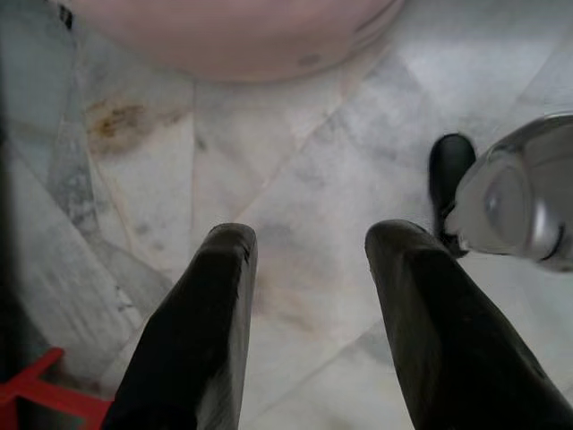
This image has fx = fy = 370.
Report the depth value at the spot at pixel (281, 198).

0.628 metres

Straight-line distance, the spot at pixel (369, 408) to the spot at pixel (436, 144)?

0.480 metres

Compared with the spot at pixel (515, 232), is the spot at pixel (369, 408) farther from the camera? True or false?

True

If you stretched a string from the spot at pixel (265, 27) straight to the spot at pixel (228, 157), how long would it be?

0.301 metres

Guess how far the spot at pixel (265, 27) is from the lens.

0.373 metres

What's the distance to the spot at pixel (228, 157) from the camera position?

0.647 metres

How far from the camera would you say the spot at pixel (117, 117) is?

0.688 metres

